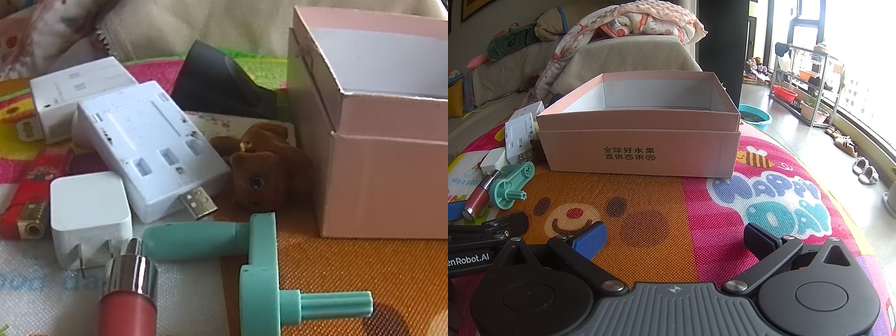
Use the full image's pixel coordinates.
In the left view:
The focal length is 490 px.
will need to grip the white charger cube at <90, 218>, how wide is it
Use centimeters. Looks like 3.4 cm.
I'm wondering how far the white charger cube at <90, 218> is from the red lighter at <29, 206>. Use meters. Roughly 0.045 m in a straight line.
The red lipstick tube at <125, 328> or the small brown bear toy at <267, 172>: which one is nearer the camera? The red lipstick tube.
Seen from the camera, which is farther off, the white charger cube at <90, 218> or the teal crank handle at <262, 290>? The white charger cube lies farther out.
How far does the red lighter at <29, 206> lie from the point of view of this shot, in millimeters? 217 mm from the camera.
